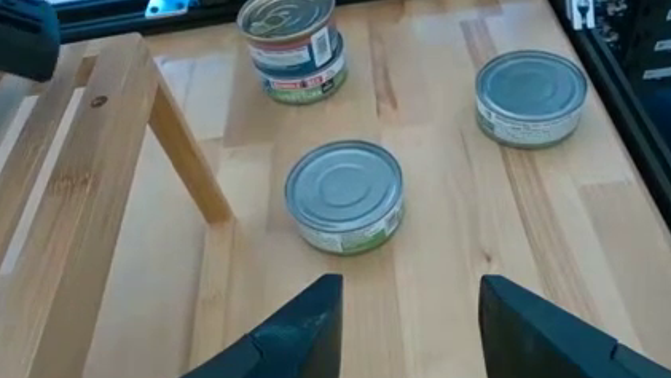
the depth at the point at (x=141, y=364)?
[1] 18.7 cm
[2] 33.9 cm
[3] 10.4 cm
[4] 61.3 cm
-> 2
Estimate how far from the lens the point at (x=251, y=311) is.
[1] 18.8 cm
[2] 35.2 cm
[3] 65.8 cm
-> 2
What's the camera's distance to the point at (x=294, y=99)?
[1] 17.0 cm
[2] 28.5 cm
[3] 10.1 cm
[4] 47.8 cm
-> 4
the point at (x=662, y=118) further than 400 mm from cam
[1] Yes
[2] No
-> 1
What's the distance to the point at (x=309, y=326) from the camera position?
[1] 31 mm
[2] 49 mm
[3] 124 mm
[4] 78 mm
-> 4
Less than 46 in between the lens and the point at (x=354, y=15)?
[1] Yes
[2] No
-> 1
